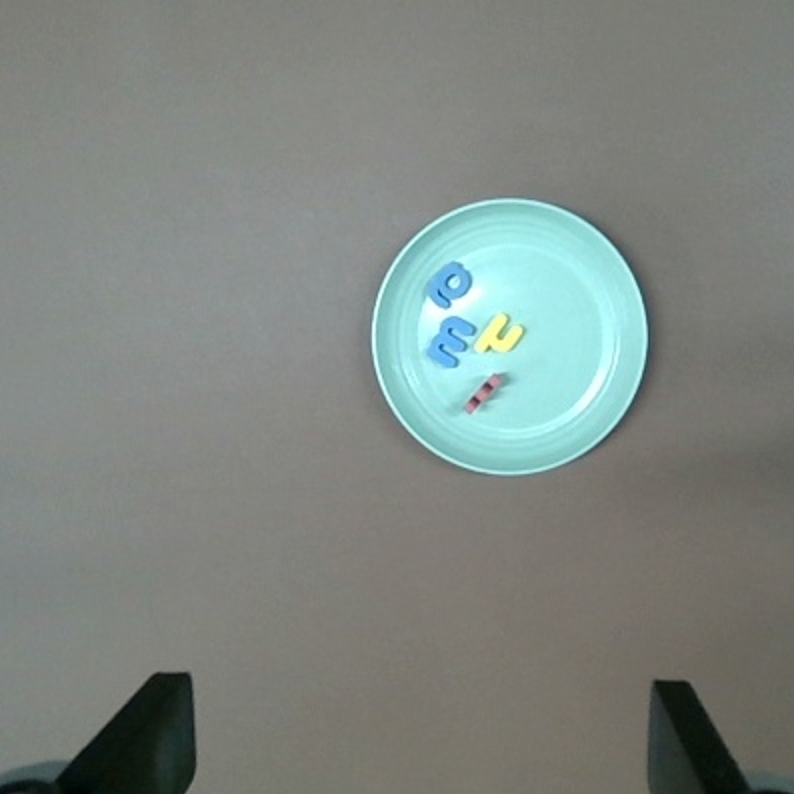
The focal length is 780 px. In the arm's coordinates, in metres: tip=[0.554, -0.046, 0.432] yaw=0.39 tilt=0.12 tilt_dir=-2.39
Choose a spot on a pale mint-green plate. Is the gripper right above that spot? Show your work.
Pale mint-green plate: at (539, 267)
Going straight down, the gripper lands at: (522, 432)
Offset right in the picture ≈ 0.014 m
Offset up in the picture ≈ 0.123 m
Picture right, in the arm's axes = (cos(yaw), sin(yaw)) = (cos(0.39), sin(0.39)) = (0.925, 0.380)
Picture up, in the arm's axes = (-sin(yaw), cos(yaw)) = (-0.380, 0.925)
Move = offset right × picture right + offset up × picture up = 0.014 × (0.925, 0.380) + 0.123 × (-0.380, 0.925) = (-0.034, 0.119) m
Goal = tip + move = (0.554, -0.046) + (-0.034, 0.119) = (0.520, 0.073) m
Length of the move = √((-0.034)² + 0.119²) = 0.124 m
Lined up (within 0.02 m)? 0.124 ≥ 0.02, so no
